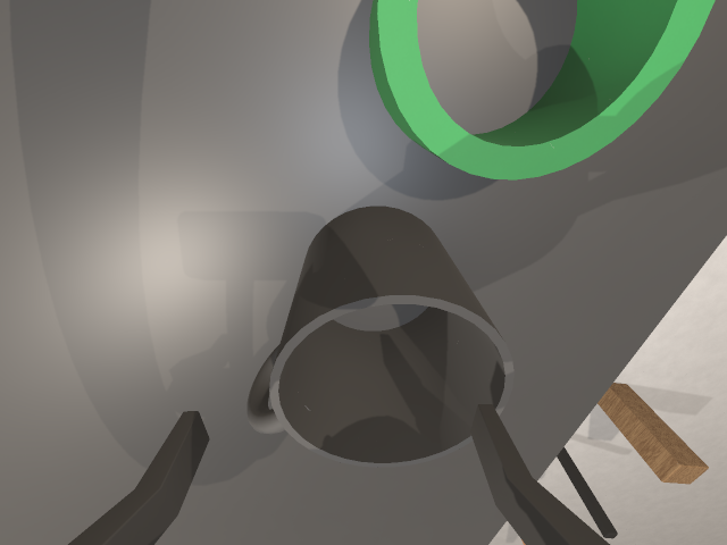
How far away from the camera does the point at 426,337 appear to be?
177mm

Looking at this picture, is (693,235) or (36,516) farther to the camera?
(36,516)

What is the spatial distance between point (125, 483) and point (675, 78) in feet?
1.529

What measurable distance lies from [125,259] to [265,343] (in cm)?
9.3

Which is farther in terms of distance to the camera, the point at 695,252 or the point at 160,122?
the point at 695,252

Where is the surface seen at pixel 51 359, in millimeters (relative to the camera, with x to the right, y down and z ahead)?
(-206, 58, 208)

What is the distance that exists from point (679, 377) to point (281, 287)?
1.969 m

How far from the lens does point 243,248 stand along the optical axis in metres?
0.175

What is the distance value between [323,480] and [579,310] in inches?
10.08

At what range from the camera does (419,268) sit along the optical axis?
0.106m

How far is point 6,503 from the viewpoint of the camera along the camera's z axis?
28.6 cm

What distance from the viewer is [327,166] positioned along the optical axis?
15.6cm

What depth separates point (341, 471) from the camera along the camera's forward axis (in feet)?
0.920

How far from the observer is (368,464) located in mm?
128

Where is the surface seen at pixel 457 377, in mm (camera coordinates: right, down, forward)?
(42, 48, 142)

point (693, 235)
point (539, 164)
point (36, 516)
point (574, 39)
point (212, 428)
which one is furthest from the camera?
point (36, 516)

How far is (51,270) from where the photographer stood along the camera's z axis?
177mm
